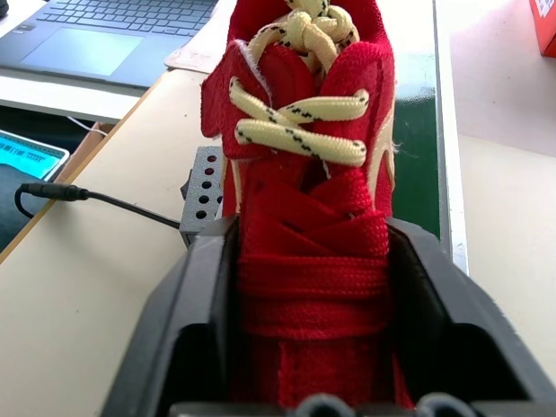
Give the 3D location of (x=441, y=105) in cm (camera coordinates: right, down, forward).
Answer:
(8.0, -5.1, 17.3)

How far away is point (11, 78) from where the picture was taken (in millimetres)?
453

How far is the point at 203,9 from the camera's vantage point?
0.51m

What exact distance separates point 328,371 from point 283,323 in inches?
0.52

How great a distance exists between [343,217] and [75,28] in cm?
59.0

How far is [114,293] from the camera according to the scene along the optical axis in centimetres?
19.7

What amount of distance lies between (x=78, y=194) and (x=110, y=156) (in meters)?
0.04

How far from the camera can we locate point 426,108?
6.68 inches

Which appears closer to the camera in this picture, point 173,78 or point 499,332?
point 499,332

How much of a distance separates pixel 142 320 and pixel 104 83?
1.467 feet

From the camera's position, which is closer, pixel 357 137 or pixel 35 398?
pixel 357 137

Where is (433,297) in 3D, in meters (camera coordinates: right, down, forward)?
(0.027, 0.016, 0.062)

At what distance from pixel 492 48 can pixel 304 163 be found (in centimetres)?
33.8

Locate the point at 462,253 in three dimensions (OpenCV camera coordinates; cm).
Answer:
(6.5, 1.6, 12.4)

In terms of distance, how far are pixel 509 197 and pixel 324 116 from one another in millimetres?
200

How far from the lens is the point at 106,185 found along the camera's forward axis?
23.5 cm

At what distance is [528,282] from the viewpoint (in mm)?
189

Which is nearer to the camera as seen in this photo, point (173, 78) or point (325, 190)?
point (325, 190)

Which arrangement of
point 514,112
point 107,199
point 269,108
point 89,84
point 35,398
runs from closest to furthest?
point 269,108, point 35,398, point 107,199, point 514,112, point 89,84

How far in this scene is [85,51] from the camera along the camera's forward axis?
1.530 ft

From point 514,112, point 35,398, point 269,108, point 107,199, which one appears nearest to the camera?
point 269,108

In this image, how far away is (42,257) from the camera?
0.21 m

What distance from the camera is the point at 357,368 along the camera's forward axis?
0.235 feet
